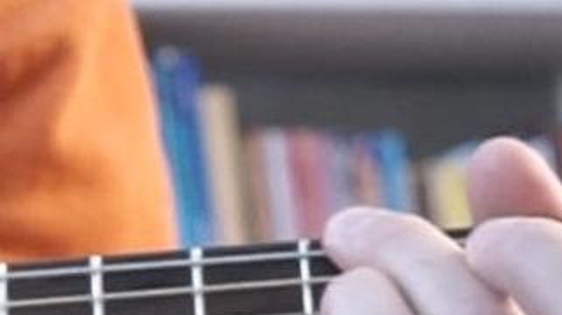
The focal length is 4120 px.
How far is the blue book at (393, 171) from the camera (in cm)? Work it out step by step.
Opposite edges: (385, 129), (403, 212)
True span ≈ 3.5 cm
Apparent span = √((403 − 385)² + (212 − 129)²) = 85 px
Distance = focal length × true span ÷ apparent span = 4120 × 3.5 ÷ 85 = 169.6 cm
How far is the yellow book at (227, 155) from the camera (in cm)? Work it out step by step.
Opposite edges: (214, 84), (233, 244)
True span ≈ 6.6 cm
Apparent span = √((233 − 214)² + (244 − 84)²) = 161 px
Distance = focal length × true span ÷ apparent span = 4120 × 6.6 ÷ 161 = 168.9 cm
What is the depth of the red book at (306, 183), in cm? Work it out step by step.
Opposite edges: (302, 129), (315, 237)
True span ≈ 4.5 cm
Apparent span = √((315 − 302)² + (237 − 129)²) = 109 px
Distance = focal length × true span ÷ apparent span = 4120 × 4.5 ÷ 109 = 170.1 cm
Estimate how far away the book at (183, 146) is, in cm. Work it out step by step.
Opposite edges: (171, 47), (203, 246)
True span ≈ 8.2 cm
Apparent span = √((203 − 171)² + (246 − 47)²) = 202 px
Distance = focal length × true span ÷ apparent span = 4120 × 8.2 ÷ 202 = 167.2 cm
